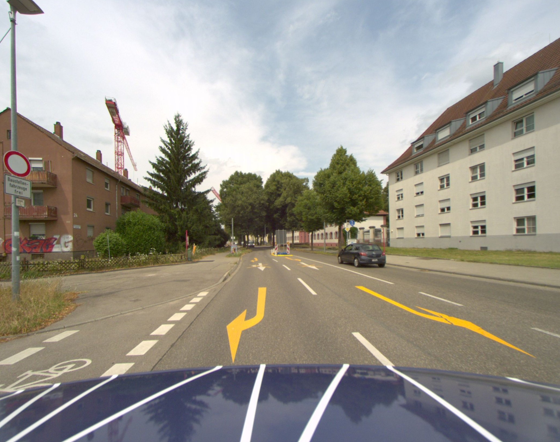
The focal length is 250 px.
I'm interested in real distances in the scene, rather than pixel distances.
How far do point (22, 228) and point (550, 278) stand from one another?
33.5m

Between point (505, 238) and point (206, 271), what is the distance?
25.6 meters

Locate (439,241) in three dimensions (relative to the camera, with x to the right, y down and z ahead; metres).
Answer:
(18.15, 2.48, 29.54)

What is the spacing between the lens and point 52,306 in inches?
216

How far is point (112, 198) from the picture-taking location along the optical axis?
89.4ft

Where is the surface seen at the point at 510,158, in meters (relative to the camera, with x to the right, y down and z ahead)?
(19.41, -5.16, 22.84)

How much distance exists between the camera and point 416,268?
14.7m

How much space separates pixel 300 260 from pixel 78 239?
19.7 metres

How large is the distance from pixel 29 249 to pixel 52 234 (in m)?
2.23

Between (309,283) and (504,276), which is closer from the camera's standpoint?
(309,283)

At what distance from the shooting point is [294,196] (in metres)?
47.1

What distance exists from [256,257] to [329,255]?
26.1 ft

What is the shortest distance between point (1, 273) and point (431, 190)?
37.8 metres

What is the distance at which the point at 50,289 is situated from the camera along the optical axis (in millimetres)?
5704

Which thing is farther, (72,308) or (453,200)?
(453,200)

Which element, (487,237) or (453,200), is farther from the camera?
(453,200)

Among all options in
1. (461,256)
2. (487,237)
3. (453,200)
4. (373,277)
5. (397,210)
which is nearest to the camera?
(373,277)

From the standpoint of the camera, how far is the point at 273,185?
53702 mm

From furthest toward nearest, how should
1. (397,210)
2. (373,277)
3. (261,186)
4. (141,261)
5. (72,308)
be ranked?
(261,186), (397,210), (141,261), (373,277), (72,308)

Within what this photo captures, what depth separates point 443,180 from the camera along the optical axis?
30.1m

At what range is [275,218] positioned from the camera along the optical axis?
55.6m

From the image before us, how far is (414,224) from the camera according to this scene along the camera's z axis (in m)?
33.6

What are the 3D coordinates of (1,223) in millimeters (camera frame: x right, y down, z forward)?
(-23283, 174, 18969)
